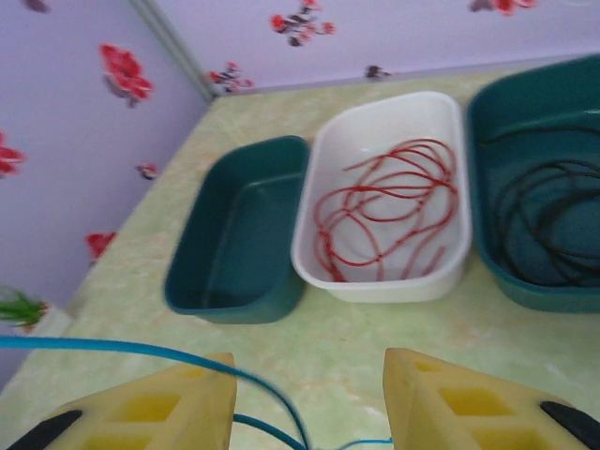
Question: The spot at (34, 153): how much farther than the spot at (433, 176)? Tell me briefly.
Answer: by 7.0 in

Question: How much distance separates the camera from the spot at (83, 273)? Answer in a sentence.
Answer: The depth is 27.0 in.

Question: Is the spot at (568, 352) or is the spot at (472, 257) the farther one from the camera? Tell me briefly.
Answer: Probably the spot at (472, 257).

Question: Tell me whether the spot at (536, 53) is closer to the camera than the spot at (61, 124). (yes/no)
Answer: Yes

